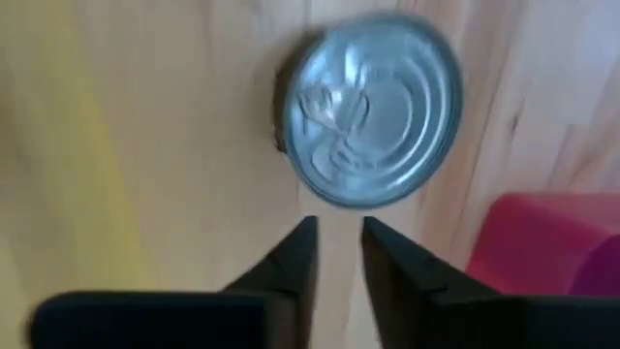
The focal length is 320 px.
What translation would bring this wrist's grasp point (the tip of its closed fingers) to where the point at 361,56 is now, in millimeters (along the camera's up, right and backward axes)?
(67, 10, -20)

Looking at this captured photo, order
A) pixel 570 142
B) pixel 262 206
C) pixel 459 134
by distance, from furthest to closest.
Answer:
1. pixel 570 142
2. pixel 459 134
3. pixel 262 206

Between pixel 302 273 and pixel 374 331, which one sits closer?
pixel 302 273

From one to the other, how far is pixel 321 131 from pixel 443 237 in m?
0.144

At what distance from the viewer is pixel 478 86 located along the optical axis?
0.614 feet

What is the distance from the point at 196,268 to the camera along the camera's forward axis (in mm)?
175

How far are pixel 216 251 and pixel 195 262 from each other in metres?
0.013

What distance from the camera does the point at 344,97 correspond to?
0.432ft

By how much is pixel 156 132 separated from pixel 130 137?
0.011 meters

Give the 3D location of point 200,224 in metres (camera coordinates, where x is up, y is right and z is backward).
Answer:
(-0.025, -0.058, -0.166)

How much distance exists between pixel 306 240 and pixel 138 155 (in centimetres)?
10.3

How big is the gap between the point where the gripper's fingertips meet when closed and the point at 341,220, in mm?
84

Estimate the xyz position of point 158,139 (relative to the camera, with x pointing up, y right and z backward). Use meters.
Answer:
(0.017, -0.070, -0.144)

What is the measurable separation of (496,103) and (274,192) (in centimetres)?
14.9

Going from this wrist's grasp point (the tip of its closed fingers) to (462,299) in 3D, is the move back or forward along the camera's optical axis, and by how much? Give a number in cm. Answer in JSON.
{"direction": "back", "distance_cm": 5.3}

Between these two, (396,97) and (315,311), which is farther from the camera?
(315,311)

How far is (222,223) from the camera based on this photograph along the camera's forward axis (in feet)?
0.557

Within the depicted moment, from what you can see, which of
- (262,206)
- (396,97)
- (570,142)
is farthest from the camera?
(570,142)

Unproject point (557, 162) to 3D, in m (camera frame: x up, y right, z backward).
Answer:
(0.010, 0.185, -0.234)

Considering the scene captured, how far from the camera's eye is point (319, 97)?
5.11 inches

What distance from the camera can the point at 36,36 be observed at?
118mm

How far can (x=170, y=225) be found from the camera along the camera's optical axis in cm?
16.1

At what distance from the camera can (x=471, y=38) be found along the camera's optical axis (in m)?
0.174

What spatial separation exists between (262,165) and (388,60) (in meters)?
0.079

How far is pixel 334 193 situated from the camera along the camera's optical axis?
0.149 metres

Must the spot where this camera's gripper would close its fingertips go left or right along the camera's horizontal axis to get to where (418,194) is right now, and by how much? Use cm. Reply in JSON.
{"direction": "right", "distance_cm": 6.0}
